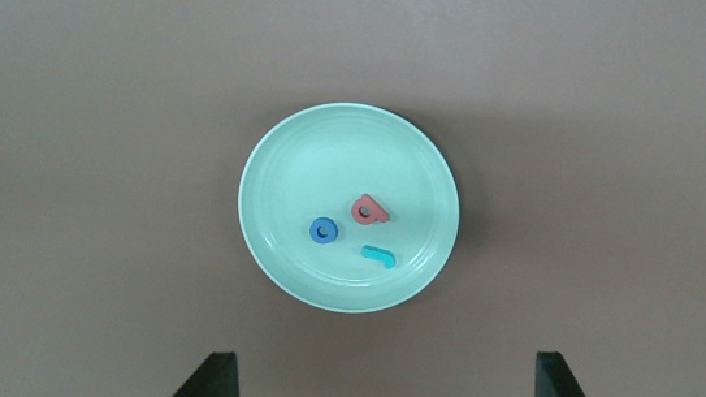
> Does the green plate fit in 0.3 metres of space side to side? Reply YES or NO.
YES
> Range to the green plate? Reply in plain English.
The range from the camera to the green plate is 0.462 metres.
